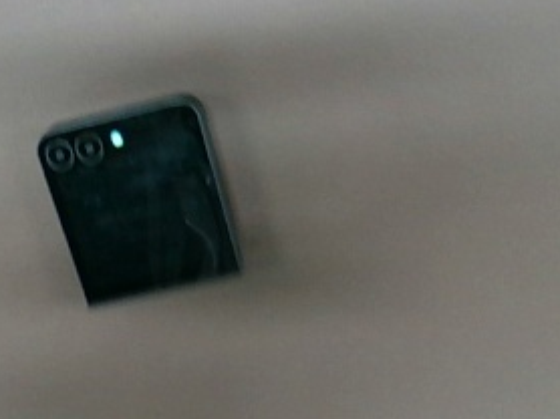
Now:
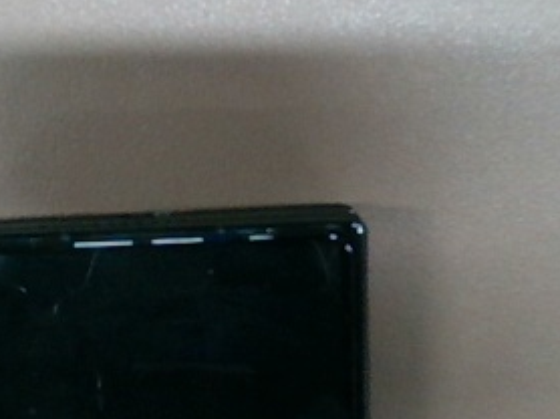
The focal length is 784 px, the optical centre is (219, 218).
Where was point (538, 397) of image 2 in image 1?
out of view
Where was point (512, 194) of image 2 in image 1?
out of view
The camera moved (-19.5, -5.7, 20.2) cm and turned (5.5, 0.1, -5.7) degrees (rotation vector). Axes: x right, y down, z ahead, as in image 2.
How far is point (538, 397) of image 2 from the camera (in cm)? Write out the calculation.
Match in image 1: out of view, so can't triangulate
Depth by eye ≈ 13.7 cm
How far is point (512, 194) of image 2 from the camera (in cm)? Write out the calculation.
Match in image 1: out of view, so can't triangulate
Depth by eye ≈ 12.8 cm
